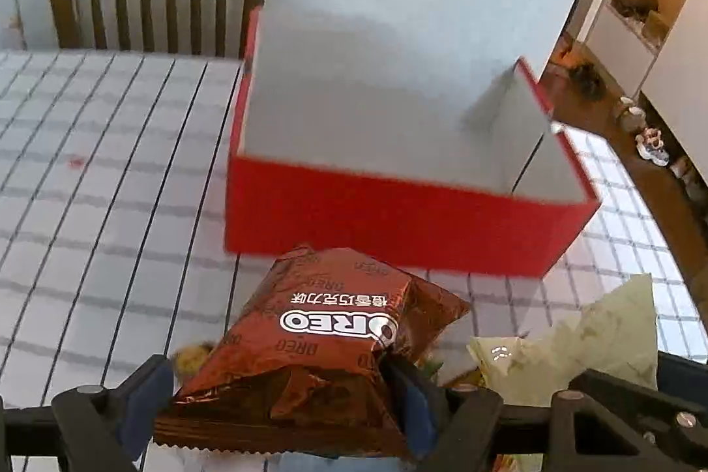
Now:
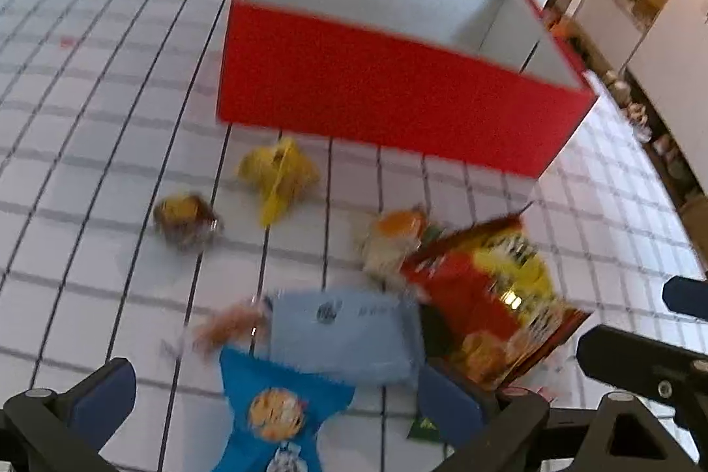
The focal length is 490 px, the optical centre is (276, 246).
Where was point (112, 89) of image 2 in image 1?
[123, 218]
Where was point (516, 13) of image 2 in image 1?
[521, 105]
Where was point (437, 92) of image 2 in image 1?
[437, 220]
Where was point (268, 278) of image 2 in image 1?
hidden
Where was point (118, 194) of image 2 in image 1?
[135, 336]
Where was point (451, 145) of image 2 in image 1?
[454, 260]
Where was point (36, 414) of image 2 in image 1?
on the gripper
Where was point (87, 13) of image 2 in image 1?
[95, 125]
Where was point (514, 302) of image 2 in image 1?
hidden
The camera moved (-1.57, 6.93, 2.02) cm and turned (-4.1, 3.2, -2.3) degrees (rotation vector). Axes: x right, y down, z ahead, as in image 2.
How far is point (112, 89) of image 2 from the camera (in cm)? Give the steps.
Same point in image 1: (123, 218)
Lens distortion: too large to triangulate
Depth by eye ~ 36.4 cm
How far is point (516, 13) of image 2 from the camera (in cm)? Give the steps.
Same point in image 1: (521, 105)
Lens distortion: too large to triangulate
Depth by eye ~ 41.5 cm
